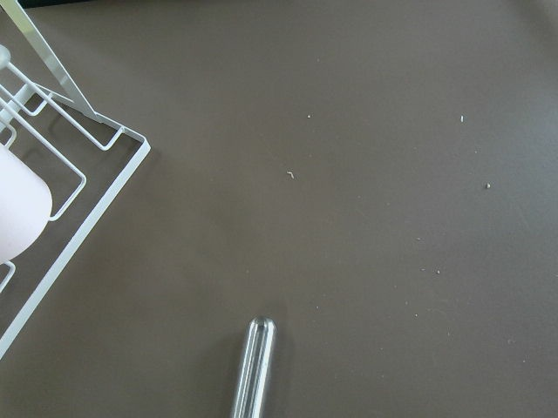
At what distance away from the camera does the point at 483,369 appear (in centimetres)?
31.0

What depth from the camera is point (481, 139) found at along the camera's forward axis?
0.381 meters

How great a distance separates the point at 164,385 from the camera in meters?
0.298

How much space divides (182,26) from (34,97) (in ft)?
0.523

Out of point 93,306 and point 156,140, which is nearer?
point 93,306

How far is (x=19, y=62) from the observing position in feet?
1.282

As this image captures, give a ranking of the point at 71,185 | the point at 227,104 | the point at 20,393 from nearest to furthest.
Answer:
the point at 20,393 → the point at 71,185 → the point at 227,104

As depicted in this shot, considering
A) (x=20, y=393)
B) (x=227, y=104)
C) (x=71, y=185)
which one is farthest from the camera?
(x=227, y=104)

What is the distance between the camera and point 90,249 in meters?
0.332

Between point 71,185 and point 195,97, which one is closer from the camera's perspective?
point 71,185

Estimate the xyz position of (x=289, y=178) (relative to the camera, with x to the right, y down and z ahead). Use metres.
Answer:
(0.009, -0.029, 0.361)

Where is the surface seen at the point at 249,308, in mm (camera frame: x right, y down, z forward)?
(-23, 77, 320)

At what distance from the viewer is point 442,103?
39.4 cm

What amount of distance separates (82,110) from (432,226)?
326mm

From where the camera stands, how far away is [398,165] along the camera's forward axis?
0.369 metres

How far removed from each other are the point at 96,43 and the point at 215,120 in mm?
151

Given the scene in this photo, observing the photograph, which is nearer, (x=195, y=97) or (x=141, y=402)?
(x=141, y=402)

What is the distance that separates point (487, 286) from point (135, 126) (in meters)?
0.337

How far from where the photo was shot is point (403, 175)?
14.38 inches

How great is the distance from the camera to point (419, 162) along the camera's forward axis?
37.1cm

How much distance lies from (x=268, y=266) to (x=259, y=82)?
0.602ft

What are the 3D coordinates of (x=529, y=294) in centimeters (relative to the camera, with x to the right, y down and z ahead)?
(20.5, 6.8, 33.2)

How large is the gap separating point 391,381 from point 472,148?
0.731 ft
